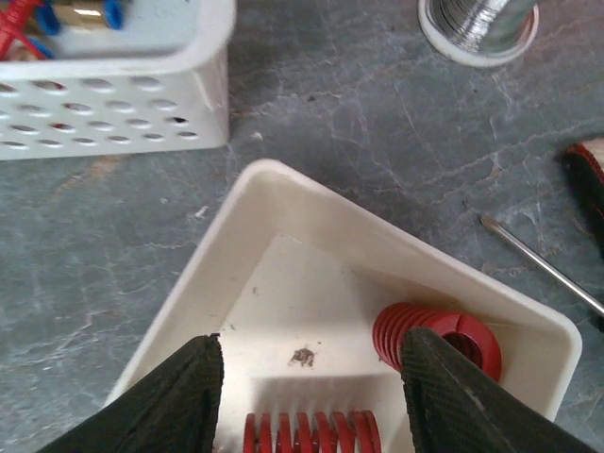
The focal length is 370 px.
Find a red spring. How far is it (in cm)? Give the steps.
Pixel: (353, 433)
Opposite edges: (244, 431), (377, 431)
Span in the image = 377 − 244 = 133 px
Real span ≈ 5.1 cm
Distance = focal length × real span / span in the image = 370 × 5.1 / 133 = 14.2 cm
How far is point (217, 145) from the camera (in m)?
0.175
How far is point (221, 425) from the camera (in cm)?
15.9
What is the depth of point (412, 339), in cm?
8.3
